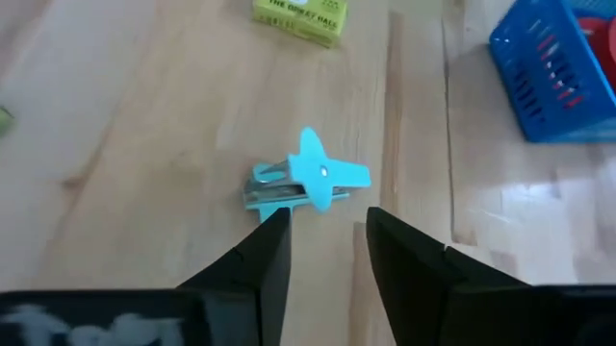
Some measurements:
<question>Estimate the straight-line distance from the gripper tips to the blue basket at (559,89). [inches]</question>
<answer>6.8 inches</answer>
<question>Before approaching the yellow-green box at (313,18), how far must I move horizontally and vertically to be lined up? [inches]</question>
<answer>Left 0.3 inches, up 3.0 inches</answer>
<question>Along the direction of approach, how far does the teal staple remover lie ahead of the tips? [inches]</question>
<answer>0.8 inches</answer>
<question>Gripper-to-teal staple remover alignment offset, please. [inches]</question>
<answer>Left 0.3 inches, up 0.4 inches</answer>
<question>What's the along-axis gap between the gripper tips and the yellow-green box? [inches]</question>
<answer>4.0 inches</answer>
